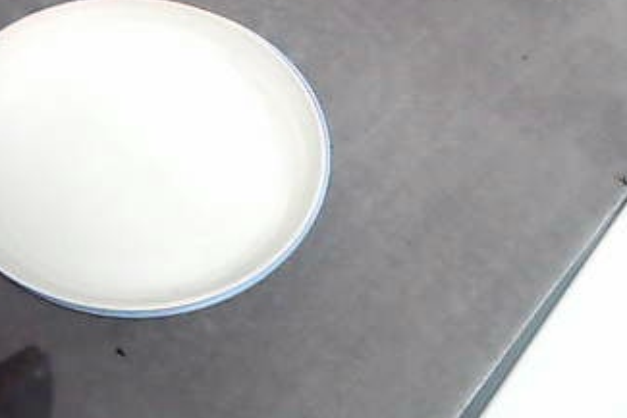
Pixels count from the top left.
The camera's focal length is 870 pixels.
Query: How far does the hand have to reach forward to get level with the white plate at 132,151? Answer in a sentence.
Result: The axial distance from the jaws to the white plate at 132,151 is 36.6 cm.
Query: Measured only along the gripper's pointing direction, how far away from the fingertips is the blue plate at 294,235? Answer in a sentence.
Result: Only counting the approach direction, the blue plate at 294,235 is forward of the fingertip plane by 33.2 cm.
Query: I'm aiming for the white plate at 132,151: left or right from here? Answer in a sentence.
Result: Horizontally, the white plate at 132,151 is offset from the gripper to the left.
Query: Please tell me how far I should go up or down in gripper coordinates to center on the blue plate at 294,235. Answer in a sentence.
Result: In the gripper's own frame, the vertical correction needed to align with the blue plate at 294,235 is 13.9 cm down.
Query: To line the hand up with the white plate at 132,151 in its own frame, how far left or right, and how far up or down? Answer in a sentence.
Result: To center the white plate at 132,151 on the tool axis, the gripper moves 14.3 cm left and 10.2 cm down.
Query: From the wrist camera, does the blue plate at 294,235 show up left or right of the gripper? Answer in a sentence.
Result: In the photo, the blue plate at 294,235 is found to the left of the gripper.
